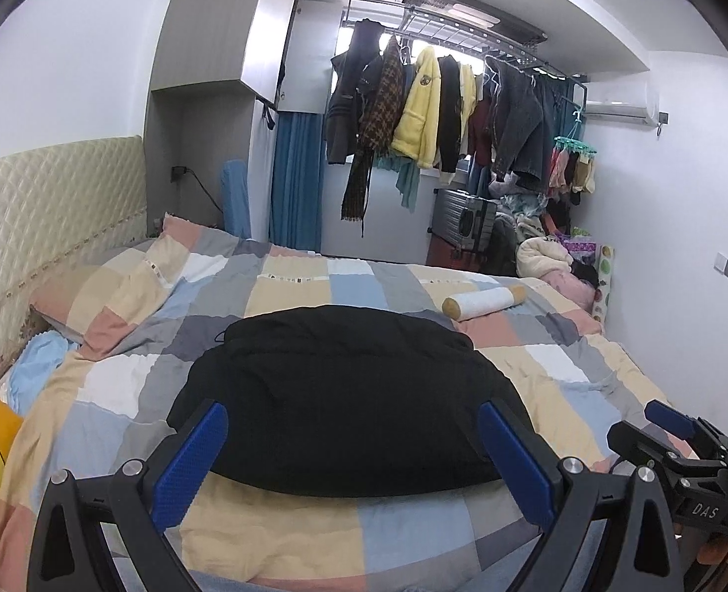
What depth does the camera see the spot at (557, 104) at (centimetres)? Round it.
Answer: 146 centimetres or so.
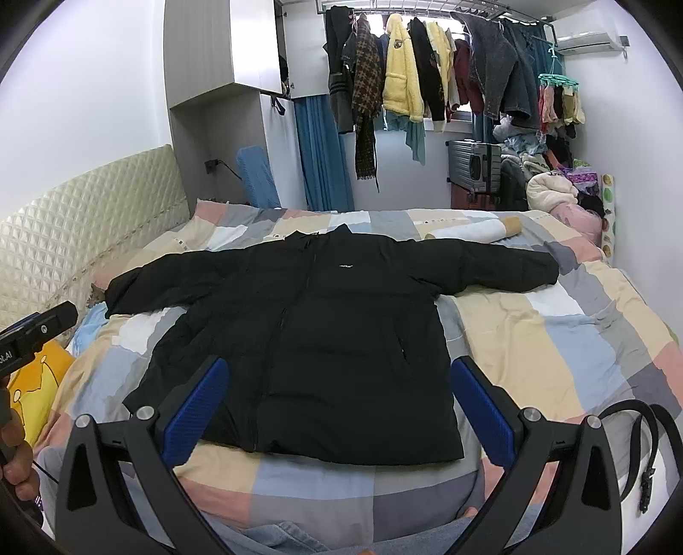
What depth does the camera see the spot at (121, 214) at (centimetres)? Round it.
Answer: 85 centimetres or so.
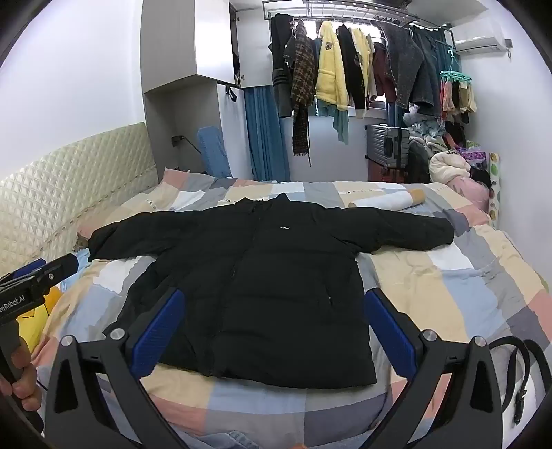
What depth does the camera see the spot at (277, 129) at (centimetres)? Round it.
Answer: 220 centimetres or so.
